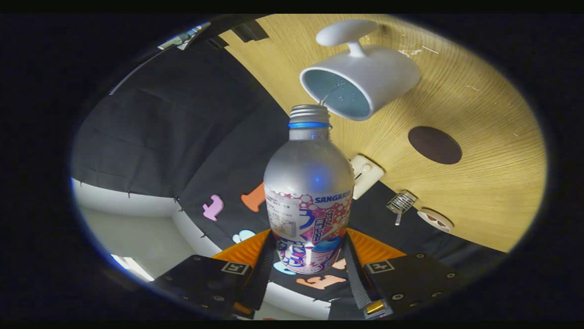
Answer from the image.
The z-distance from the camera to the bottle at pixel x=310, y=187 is 9.0 cm.
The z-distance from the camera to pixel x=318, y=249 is 10.3 cm.
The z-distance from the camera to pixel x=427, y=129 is 14.1 cm.
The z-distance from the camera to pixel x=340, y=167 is 9.7 cm.
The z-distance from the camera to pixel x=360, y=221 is 74.0 cm.
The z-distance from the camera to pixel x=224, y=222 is 87.2 cm.
